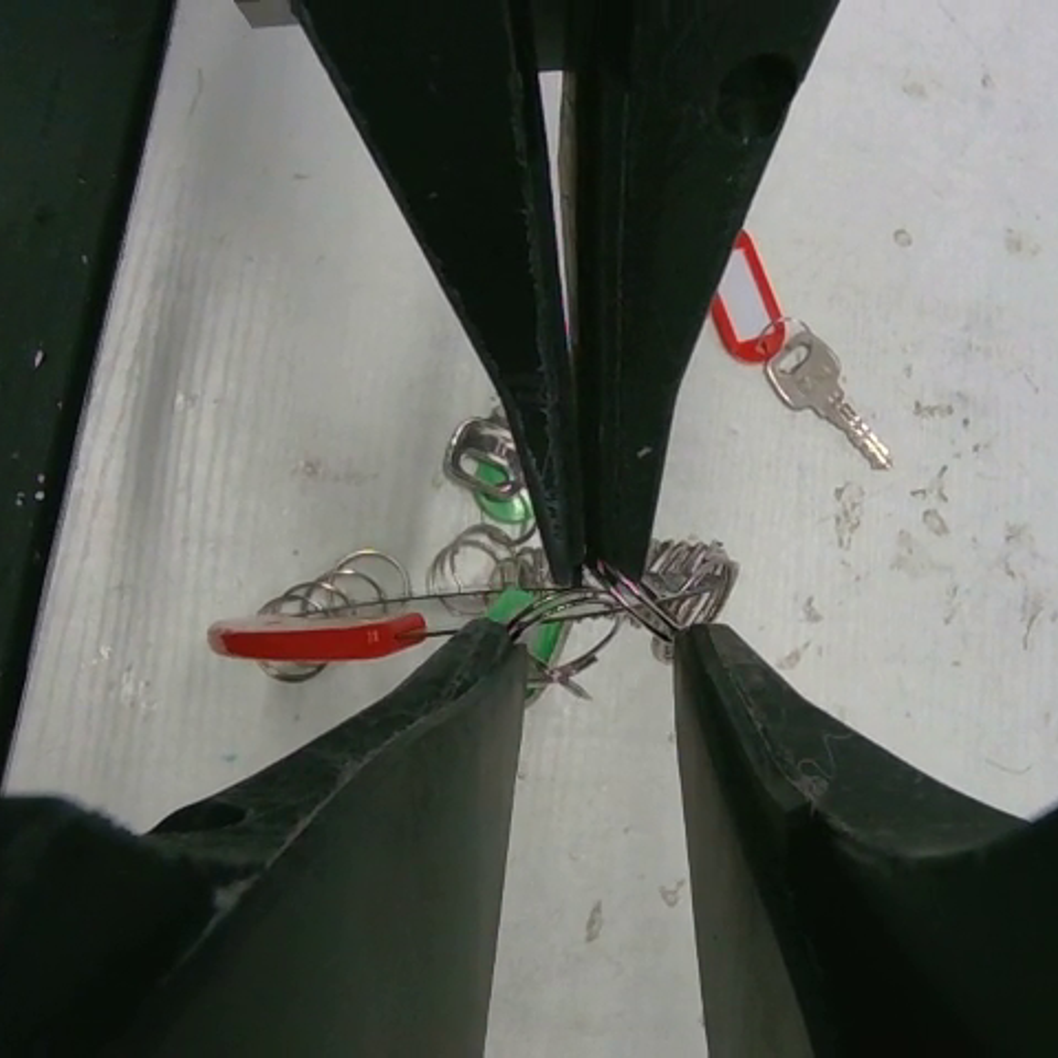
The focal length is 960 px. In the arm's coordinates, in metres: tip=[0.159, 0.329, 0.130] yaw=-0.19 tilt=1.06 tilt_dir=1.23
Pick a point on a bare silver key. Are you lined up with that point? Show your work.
Bare silver key: at (805, 369)
Where the gripper would land if lowered vertically: (480, 666)
Offset right in the picture ~ 0.103 m
Offset up in the picture ~ 0.097 m
Picture right, in the arm's axes = (cos(yaw), sin(yaw)) = (cos(-0.19), sin(-0.19)) = (0.982, -0.189)
Picture up, in the arm's axes = (-sin(yaw), cos(yaw)) = (0.189, 0.982)
Move = offset right * picture right + offset up * picture up = 0.103 * (0.982, -0.189) + 0.097 * (0.189, 0.982) = (0.119, 0.076) m
New position = tip + move = (0.159, 0.329) + (0.119, 0.076) = (0.278, 0.405) m
Distance to move = sqrt(0.119**2 + 0.076**2) = 0.141 m
Lined up (within 0.02 m)? 0.141 >= 0.02, so no
